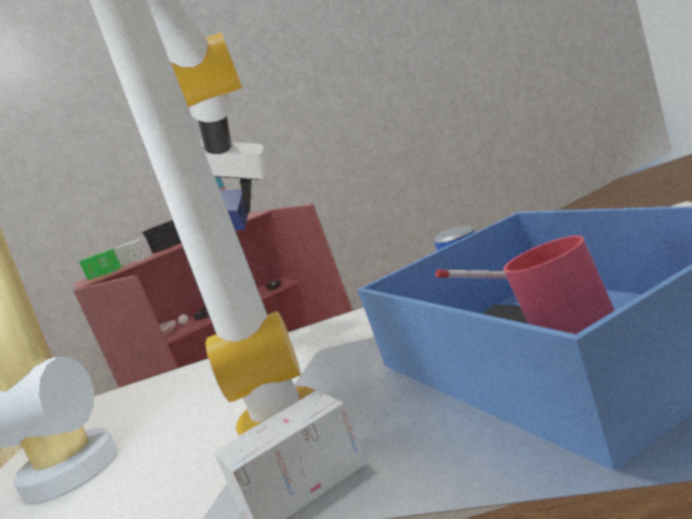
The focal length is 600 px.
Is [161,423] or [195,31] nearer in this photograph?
[195,31]

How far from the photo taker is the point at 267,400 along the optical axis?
28.33 inches

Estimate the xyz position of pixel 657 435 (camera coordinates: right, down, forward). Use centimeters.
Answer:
(26.4, 14.9, 50.4)

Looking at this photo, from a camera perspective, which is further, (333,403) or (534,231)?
(534,231)

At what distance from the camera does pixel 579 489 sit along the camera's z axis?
48.0 cm

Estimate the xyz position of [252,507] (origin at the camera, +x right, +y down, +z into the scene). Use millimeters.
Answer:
(-88, 234, 563)

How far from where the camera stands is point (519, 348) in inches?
21.04

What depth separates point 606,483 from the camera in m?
0.47

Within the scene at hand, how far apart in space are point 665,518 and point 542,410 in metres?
1.24

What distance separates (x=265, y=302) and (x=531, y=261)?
6.982ft

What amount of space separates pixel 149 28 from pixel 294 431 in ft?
1.66

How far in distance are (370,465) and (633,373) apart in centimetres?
27.5

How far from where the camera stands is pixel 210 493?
0.68m

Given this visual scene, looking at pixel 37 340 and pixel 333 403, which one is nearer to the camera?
pixel 333 403

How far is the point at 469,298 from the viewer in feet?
2.94

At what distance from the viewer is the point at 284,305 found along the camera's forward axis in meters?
2.79

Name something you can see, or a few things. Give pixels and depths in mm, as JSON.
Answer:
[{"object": "pen", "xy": [470, 274], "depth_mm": 715}, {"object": "mug", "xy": [559, 285], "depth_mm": 625}, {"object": "box", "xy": [291, 457], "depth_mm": 582}]

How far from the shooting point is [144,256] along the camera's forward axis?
2.32m
